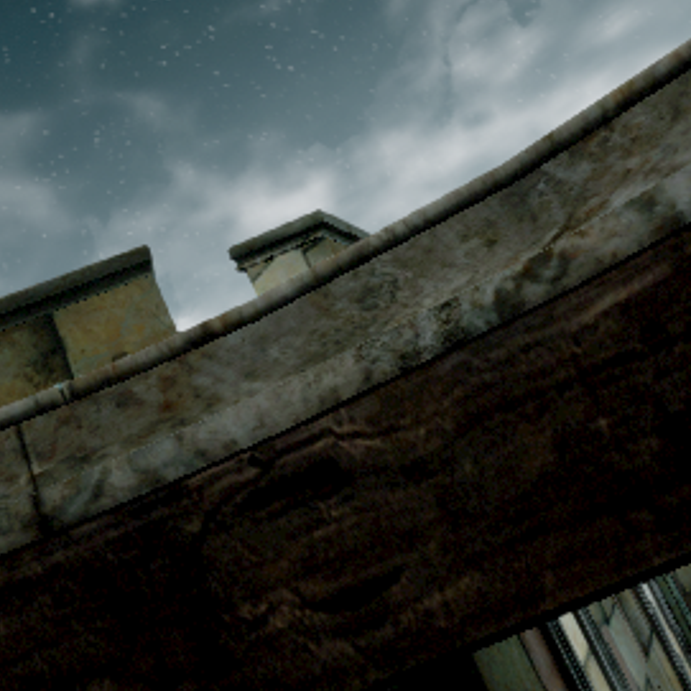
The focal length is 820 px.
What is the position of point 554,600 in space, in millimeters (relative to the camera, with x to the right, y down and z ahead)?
(301, 375, 1198)

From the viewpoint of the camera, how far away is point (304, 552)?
4.16 ft

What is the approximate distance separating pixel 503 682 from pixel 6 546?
3482 millimetres

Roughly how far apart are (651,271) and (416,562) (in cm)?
55

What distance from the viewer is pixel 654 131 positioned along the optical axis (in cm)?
125

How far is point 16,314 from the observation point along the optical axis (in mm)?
4086

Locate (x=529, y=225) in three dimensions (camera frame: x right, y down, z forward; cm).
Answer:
(29, -19, 133)

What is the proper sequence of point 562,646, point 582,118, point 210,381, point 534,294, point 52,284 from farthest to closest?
point 562,646
point 52,284
point 210,381
point 582,118
point 534,294

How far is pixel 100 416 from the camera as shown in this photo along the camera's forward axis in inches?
54.0

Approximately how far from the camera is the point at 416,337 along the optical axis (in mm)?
1240

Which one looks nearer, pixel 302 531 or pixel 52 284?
pixel 302 531

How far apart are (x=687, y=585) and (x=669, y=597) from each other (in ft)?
28.7

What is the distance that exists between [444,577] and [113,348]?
3.20 meters

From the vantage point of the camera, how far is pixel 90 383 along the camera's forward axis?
1375 millimetres

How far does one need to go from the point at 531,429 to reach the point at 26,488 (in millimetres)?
803

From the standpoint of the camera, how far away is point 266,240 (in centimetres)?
507

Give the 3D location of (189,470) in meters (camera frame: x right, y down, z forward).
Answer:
(-0.25, 0.20, 1.25)

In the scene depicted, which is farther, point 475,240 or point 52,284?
point 52,284

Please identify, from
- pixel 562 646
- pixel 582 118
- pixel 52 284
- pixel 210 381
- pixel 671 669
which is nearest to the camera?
pixel 582 118

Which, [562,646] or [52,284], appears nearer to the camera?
[52,284]

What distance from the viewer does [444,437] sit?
1262 mm

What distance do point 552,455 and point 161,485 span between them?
0.59 meters

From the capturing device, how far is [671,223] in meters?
1.14
